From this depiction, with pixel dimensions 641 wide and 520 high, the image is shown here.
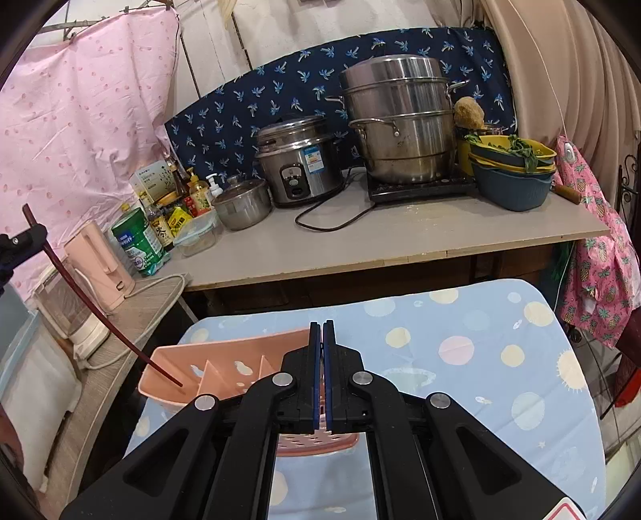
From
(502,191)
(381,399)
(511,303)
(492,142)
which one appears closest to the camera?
(381,399)

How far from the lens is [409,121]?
0.45 metres

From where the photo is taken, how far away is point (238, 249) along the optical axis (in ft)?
2.05

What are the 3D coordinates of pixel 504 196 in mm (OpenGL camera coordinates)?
(412, 164, -430)

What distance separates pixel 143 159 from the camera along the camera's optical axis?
0.79m

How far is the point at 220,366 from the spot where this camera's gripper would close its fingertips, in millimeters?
151

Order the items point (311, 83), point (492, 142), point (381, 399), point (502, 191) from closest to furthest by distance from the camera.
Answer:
point (381, 399)
point (502, 191)
point (492, 142)
point (311, 83)

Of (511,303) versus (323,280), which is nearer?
(511,303)

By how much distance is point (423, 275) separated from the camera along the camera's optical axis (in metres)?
0.51

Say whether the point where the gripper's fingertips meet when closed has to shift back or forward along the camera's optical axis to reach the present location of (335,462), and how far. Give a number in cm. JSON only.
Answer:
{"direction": "forward", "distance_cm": 7.8}

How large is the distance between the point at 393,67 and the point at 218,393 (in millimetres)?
639

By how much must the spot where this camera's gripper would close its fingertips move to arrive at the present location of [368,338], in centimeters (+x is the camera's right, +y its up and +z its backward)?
(6.5, -6.3, -21.1)

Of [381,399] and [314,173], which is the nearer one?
[381,399]

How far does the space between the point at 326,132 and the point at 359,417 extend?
0.76 meters

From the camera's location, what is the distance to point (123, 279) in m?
0.54

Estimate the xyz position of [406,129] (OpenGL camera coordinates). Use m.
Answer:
(0.187, 0.309, -0.465)

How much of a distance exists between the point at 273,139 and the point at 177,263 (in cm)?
47.4

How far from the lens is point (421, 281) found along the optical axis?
517mm

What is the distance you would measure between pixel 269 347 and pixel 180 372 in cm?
12.6

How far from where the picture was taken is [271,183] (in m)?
0.72

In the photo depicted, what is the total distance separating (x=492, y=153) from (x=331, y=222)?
419 millimetres

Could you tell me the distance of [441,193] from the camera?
542 mm

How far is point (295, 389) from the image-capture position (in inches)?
2.95

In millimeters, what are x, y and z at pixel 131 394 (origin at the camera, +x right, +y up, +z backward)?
(-464, -306, -411)

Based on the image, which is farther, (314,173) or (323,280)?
(314,173)

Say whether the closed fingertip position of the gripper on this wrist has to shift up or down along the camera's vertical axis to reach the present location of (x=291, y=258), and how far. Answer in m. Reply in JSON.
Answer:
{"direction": "up", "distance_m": 0.059}

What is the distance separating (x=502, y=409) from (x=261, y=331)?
38.2cm
